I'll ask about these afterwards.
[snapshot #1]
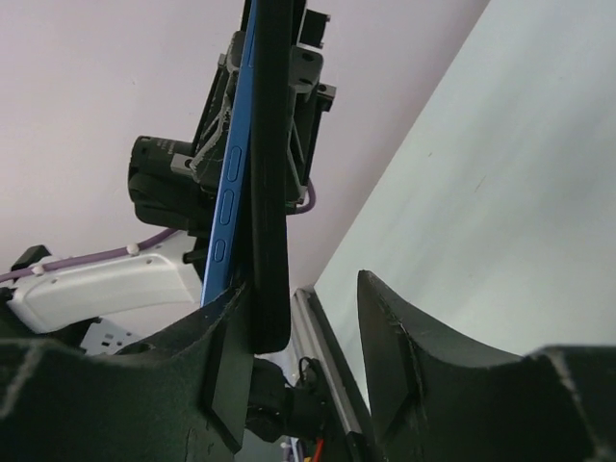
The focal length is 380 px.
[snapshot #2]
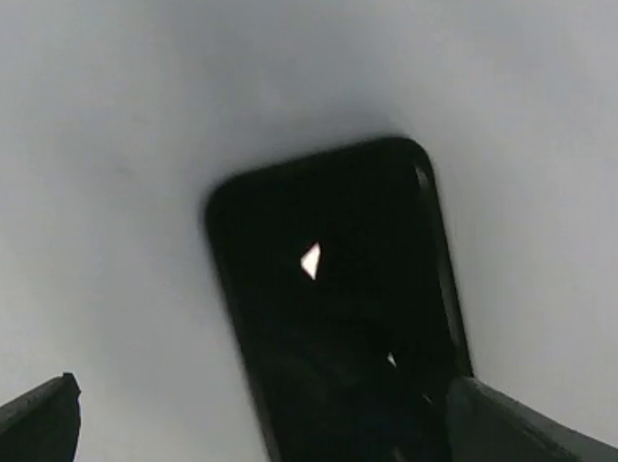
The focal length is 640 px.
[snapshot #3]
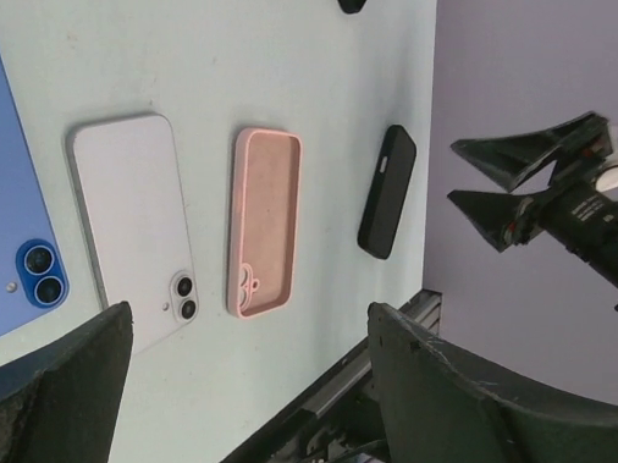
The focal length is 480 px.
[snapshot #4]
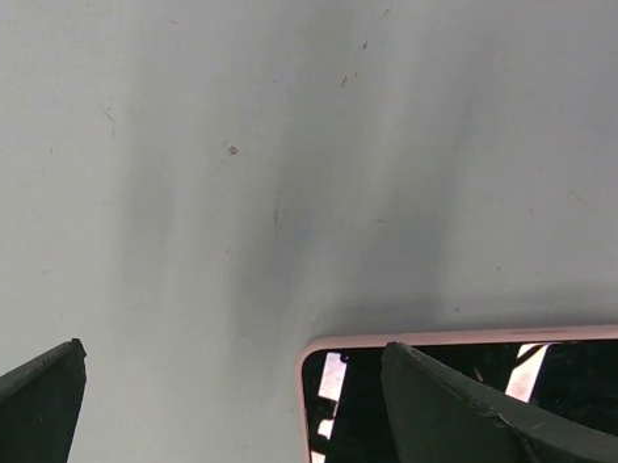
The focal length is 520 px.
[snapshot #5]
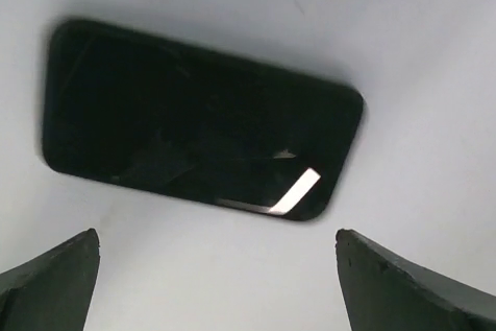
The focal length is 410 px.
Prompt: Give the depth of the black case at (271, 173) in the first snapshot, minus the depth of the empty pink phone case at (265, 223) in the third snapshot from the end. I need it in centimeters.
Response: -27.3 centimetres.

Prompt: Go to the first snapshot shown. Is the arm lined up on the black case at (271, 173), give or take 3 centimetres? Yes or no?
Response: No.

